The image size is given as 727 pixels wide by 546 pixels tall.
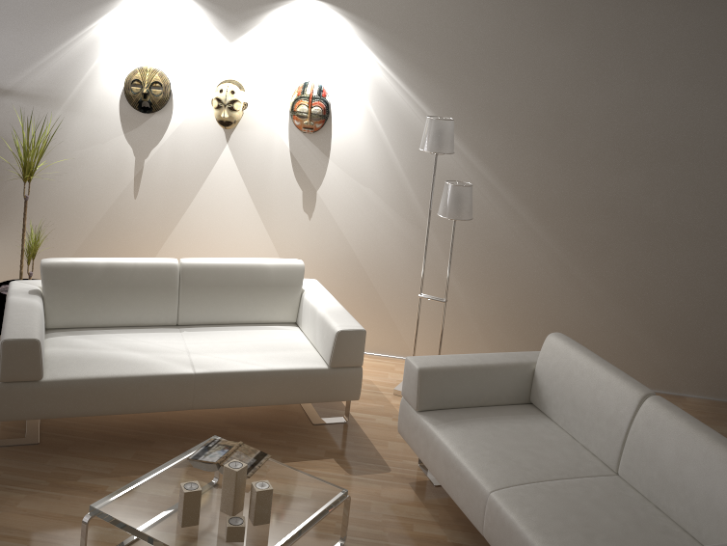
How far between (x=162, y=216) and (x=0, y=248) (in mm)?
1163

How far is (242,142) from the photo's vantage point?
5491 millimetres

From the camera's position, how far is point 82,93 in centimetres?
548

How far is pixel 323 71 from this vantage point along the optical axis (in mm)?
5321

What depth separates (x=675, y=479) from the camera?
134 inches

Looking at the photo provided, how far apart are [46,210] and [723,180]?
4431 millimetres

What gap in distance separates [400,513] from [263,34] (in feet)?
9.79

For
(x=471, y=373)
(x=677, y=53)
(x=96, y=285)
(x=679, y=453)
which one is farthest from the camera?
(x=677, y=53)

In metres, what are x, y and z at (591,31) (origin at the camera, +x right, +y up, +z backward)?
(1.43, 1.50, -5.12)

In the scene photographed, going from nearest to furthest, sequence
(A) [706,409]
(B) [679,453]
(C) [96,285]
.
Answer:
(B) [679,453], (C) [96,285], (A) [706,409]

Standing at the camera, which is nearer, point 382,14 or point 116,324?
point 116,324

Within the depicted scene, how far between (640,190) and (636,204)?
10cm

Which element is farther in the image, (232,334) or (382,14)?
(382,14)

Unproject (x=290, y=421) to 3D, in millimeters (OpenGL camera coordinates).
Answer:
(-392, -777, -4761)

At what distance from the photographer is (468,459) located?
12.3 feet

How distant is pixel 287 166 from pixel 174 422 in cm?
178

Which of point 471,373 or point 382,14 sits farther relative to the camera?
point 382,14

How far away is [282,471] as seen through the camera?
3.75 metres

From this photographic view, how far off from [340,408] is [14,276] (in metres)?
2.53

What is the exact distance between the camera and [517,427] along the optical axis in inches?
159

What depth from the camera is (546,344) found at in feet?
14.1

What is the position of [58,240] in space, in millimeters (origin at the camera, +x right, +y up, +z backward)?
(-2070, 220, -5773)

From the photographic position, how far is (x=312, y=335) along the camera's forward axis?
4773 millimetres
